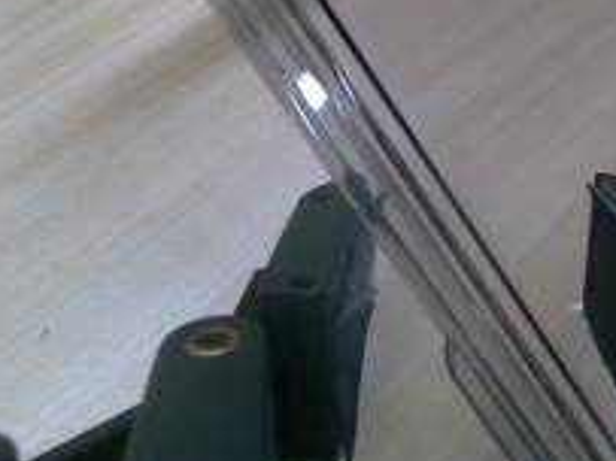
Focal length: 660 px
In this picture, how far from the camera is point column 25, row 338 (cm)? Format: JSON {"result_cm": 13.4}
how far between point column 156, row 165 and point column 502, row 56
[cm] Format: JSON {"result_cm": 9.0}
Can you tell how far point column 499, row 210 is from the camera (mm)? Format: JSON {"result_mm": 150}
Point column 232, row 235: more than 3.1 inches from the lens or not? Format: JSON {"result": true}
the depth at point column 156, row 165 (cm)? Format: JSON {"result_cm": 14.8}
